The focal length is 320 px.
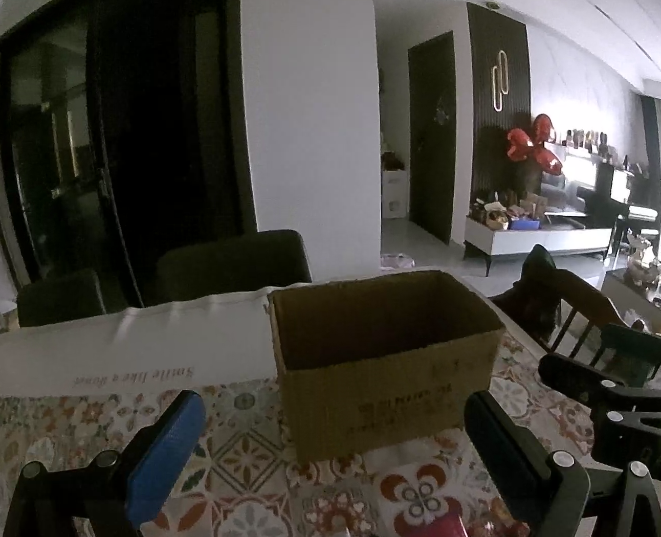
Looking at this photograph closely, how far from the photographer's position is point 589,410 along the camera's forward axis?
310 mm

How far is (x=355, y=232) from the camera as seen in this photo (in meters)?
1.533

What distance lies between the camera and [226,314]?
2.005 ft

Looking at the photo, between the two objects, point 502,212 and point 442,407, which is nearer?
point 442,407

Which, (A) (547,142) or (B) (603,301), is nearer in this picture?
(B) (603,301)

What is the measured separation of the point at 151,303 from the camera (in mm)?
1561

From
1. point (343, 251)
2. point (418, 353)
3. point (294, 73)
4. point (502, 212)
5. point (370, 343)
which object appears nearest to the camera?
point (418, 353)

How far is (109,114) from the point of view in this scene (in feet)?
3.655

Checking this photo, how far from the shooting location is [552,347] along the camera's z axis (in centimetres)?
57.7

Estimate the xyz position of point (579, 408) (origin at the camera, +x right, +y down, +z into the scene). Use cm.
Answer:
(36.9, 19.3, 32.0)

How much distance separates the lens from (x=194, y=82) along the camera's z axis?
3.941 ft

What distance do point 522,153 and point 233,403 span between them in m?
2.735

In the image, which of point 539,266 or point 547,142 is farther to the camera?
point 547,142

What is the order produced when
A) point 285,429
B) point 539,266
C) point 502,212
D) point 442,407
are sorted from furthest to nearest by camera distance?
1. point 502,212
2. point 539,266
3. point 285,429
4. point 442,407

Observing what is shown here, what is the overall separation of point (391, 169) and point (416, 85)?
1064mm

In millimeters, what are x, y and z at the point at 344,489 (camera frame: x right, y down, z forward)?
(15, 233, 274)

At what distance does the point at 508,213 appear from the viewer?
7.097 feet

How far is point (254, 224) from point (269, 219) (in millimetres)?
71

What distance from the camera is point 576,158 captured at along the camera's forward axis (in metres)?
2.333

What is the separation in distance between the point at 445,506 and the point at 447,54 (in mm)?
3127

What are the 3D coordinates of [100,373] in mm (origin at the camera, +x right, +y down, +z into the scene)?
(-429, 180, 445)

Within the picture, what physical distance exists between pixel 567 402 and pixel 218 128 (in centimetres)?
154.5

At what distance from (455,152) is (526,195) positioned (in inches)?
29.27
